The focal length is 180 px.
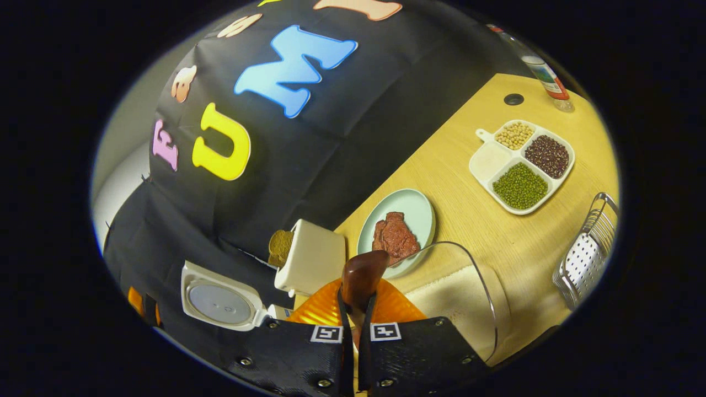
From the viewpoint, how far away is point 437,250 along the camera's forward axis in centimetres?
25.5

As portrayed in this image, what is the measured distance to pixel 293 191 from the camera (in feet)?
1.964

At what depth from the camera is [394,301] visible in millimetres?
96

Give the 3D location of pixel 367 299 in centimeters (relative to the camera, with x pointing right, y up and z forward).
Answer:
(0.9, -7.2, 9.9)

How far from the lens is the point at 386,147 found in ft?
1.587

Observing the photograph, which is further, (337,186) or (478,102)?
(337,186)

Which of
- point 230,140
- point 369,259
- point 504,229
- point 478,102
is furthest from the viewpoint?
point 230,140

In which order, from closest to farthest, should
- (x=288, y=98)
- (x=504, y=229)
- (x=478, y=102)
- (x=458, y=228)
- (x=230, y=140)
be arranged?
1. (x=504, y=229)
2. (x=458, y=228)
3. (x=478, y=102)
4. (x=288, y=98)
5. (x=230, y=140)

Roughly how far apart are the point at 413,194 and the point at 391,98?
11.77 inches

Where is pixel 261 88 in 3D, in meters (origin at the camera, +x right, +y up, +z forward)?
(-0.278, 0.386, 0.368)

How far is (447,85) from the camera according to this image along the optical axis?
334 mm

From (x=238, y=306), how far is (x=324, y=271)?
0.865 ft

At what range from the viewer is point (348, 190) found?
586 mm

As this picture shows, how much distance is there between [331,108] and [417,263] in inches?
18.40

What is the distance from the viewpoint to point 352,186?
57.6cm

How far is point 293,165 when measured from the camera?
536mm

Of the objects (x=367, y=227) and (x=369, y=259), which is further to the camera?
(x=367, y=227)

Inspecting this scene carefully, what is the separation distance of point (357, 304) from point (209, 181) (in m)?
0.811

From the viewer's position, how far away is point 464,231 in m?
0.227

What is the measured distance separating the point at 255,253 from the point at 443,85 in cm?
107.2

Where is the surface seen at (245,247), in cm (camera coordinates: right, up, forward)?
(-54.1, -25.6, 73.4)

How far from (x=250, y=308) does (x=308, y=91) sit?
0.669m

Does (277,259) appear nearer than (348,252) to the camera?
Yes
